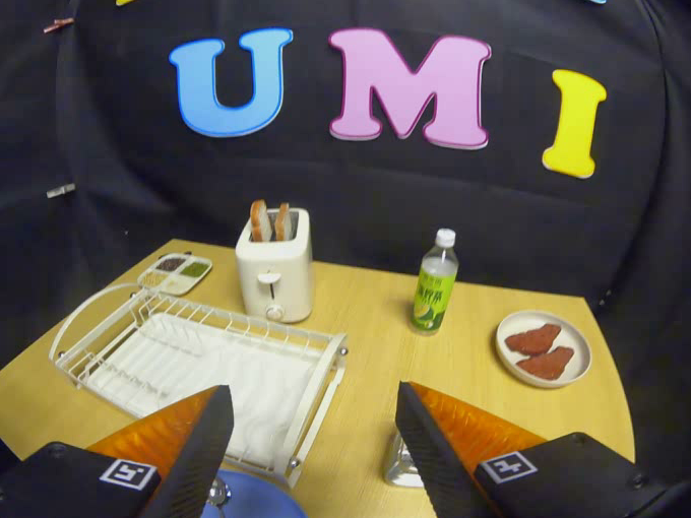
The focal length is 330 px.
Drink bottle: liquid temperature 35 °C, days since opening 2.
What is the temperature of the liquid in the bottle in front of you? 35 °C
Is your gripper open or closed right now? It is open.
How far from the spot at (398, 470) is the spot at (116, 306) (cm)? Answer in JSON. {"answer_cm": 63.2}
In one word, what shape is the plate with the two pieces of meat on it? Round
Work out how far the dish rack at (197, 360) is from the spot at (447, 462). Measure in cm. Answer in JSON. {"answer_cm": 48.2}
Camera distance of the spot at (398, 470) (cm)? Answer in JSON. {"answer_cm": 30.5}
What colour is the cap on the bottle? The bottle's cap is white.
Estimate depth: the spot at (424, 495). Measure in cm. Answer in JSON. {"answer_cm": 28.2}
